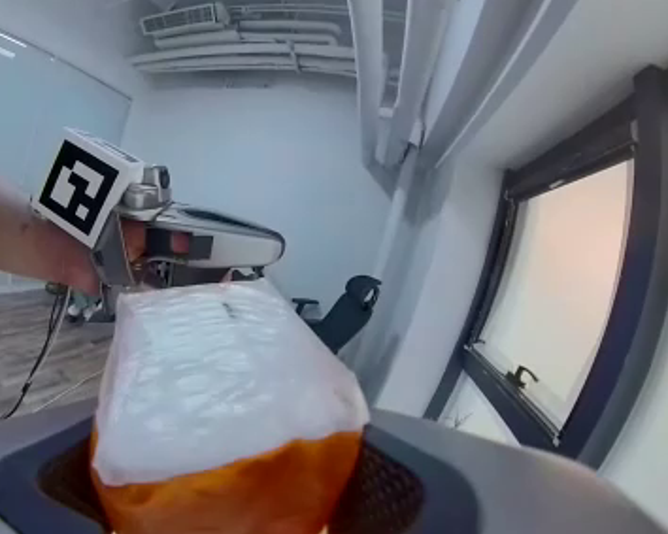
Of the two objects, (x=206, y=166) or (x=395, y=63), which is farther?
(x=206, y=166)

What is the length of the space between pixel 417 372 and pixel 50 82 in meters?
3.73

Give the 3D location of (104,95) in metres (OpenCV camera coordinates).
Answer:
(-2.347, -1.948, 2.133)

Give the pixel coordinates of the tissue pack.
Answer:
[217, 463]

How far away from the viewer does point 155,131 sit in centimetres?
265.9

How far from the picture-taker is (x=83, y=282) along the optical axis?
0.600 ft

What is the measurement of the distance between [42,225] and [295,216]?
2574 millimetres

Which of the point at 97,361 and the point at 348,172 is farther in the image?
the point at 348,172

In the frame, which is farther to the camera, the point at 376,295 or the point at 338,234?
the point at 338,234

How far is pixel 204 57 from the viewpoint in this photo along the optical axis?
2298 millimetres

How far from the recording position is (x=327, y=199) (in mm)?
2673

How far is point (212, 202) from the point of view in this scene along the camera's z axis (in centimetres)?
270.2

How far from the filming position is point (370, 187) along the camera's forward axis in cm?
265.9

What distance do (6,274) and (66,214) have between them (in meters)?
3.13

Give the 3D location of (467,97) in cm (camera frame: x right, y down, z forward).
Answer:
(66.7, -76.7, 126.3)

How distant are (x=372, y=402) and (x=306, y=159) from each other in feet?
6.95

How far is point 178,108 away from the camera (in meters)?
2.65

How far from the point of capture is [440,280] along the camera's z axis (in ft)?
4.89
